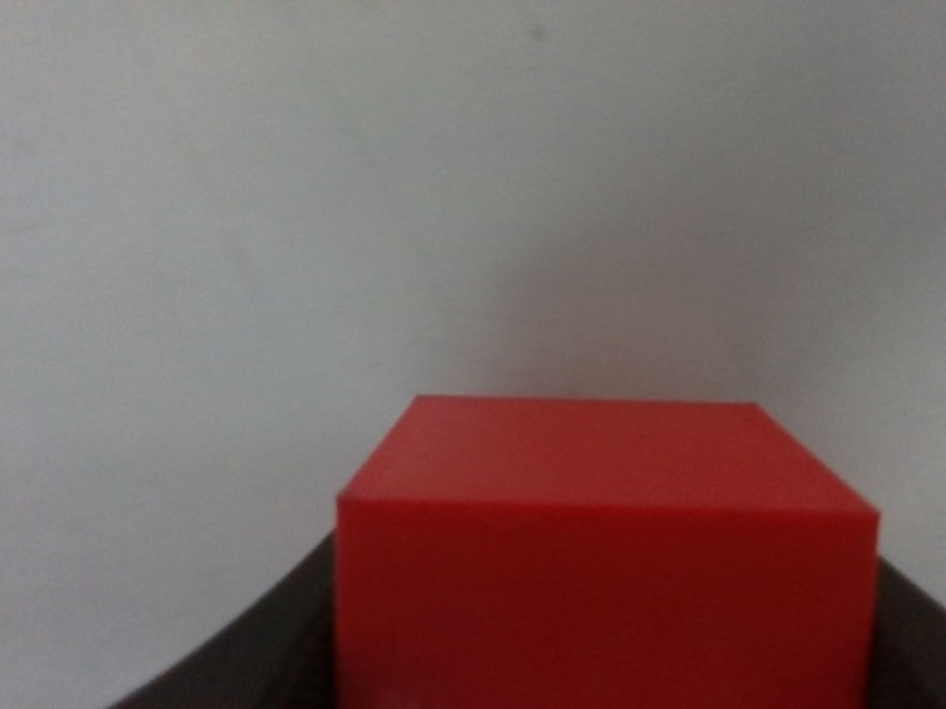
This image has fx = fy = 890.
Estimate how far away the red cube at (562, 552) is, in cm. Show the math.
Actual size ≈ 5.5 cm
Edge pixels: (336, 552), (876, 552)
Size in pixels = 876 - 336 = 540 px
Distance = focal length * actual size / size in pixels = 890 * 5.5 / 540 = 9.1 cm
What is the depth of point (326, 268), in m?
0.146
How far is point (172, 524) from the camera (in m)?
0.156
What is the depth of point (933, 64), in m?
0.140
